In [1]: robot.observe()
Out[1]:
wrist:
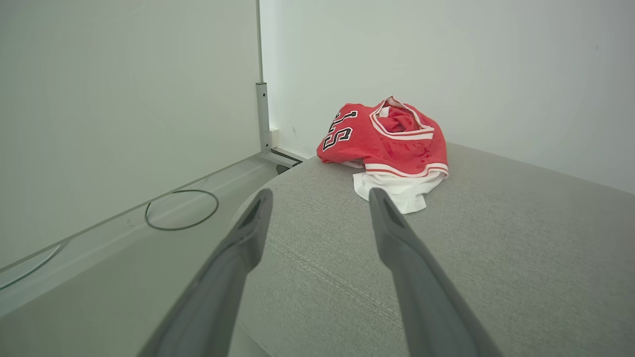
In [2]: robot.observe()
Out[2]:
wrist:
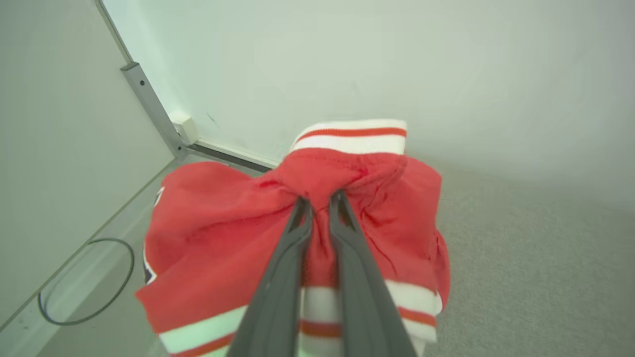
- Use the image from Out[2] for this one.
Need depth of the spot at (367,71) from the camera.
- around 17.7 inches
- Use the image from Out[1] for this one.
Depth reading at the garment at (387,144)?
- around 15.9 inches
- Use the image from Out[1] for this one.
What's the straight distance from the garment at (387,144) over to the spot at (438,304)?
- around 14.5 inches
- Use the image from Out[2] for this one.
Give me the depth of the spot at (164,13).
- around 21.3 inches
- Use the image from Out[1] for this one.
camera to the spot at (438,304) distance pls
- around 2.4 inches
